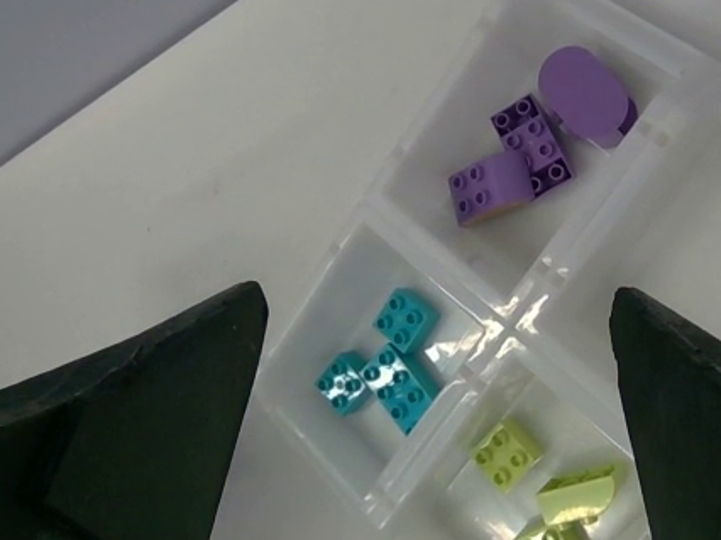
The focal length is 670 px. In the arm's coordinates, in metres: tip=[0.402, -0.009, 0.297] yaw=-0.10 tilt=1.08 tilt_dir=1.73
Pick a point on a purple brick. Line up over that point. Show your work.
Purple brick: at (491, 187)
Spot straight below the gripper: (654, 311)
Offset right in the picture ≈ -0.088 m
Offset up in the picture ≈ 0.076 m
Picture right, in the arm's axes = (cos(yaw), sin(yaw)) = (cos(-0.10), sin(-0.10)) = (0.995, -0.100)
Picture up, in the arm's axes = (-sin(yaw), cos(yaw)) = (0.100, 0.995)
Move = offset right · picture right + offset up · picture up = -0.088 · (0.995, -0.100) + 0.076 · (0.100, 0.995) = (-0.080, 0.084) m
Goal = tip + move = (0.402, -0.009) + (-0.080, 0.084) = (0.322, 0.075) m
Distance to move = √((-0.080)² + 0.084²) = 0.116 m
Lined up before moving (within 0.02 m)? 0.116 ≥ 0.02, so no
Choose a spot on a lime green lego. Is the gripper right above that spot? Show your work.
Lime green lego: at (506, 454)
Spot straight below the gripper: (654, 311)
Offset right in the picture ≈ -0.087 m
Offset up in the picture ≈ -0.086 m
Picture right, in the arm's axes = (cos(yaw), sin(yaw)) = (cos(-0.10), sin(-0.10)) = (0.995, -0.100)
Picture up, in the arm's axes = (-sin(yaw), cos(yaw)) = (0.100, 0.995)
Move = offset right · picture right + offset up · picture up = -0.087 · (0.995, -0.100) + (-0.086) · (0.100, 0.995) = (-0.095, -0.077) m
Goal = tip + move = (0.402, -0.009) + (-0.095, -0.077) = (0.307, -0.086) m
Distance to move = √((-0.095)² + (-0.077)²) = 0.122 m
Lined up (within 0.02 m)? 0.122 ≥ 0.02, so no
